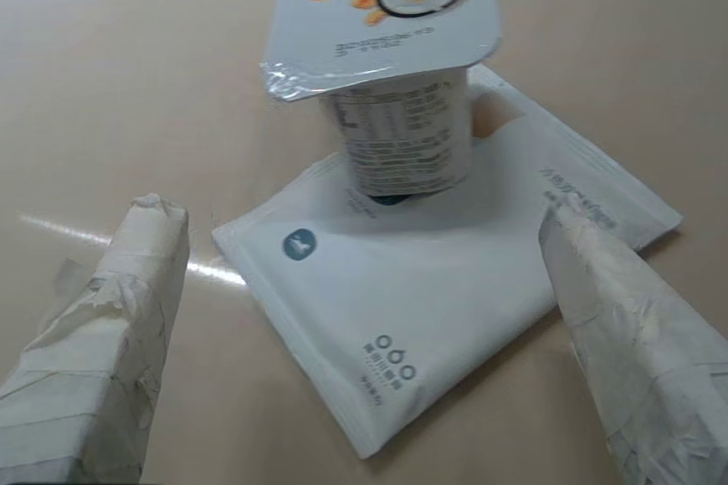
Using depth, how far is the cup from the sachet, in meters?

0.06

Does the cup measure wider than 0.02 m across? Return a boolean.

true

the depth at the sachet, in meters?

0.18

If I'm looking through this camera, how far away is the cup, in meters?

0.16

